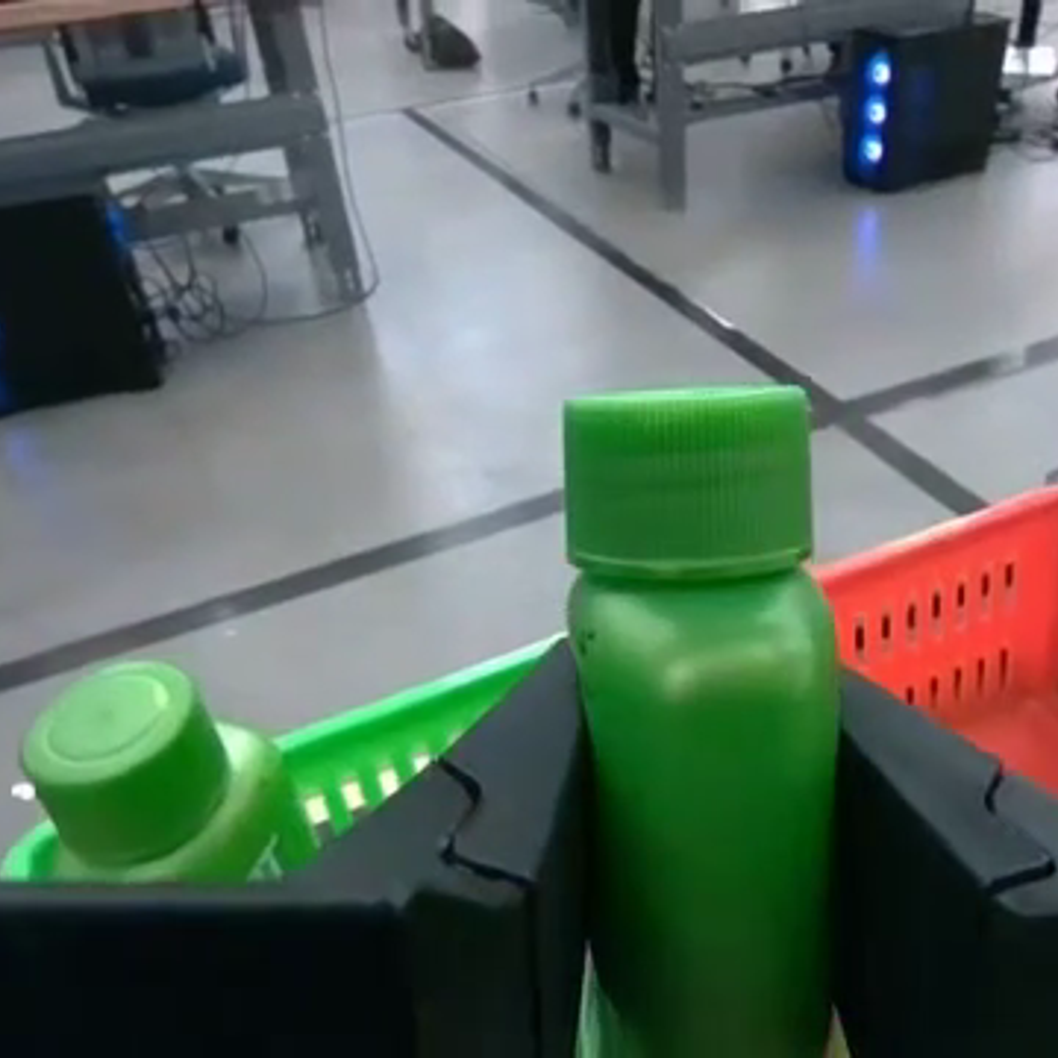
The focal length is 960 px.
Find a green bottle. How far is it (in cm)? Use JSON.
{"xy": [700, 627], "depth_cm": 7.7}
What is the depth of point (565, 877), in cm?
7.5
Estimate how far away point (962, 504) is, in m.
1.771
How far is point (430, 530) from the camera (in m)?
1.809
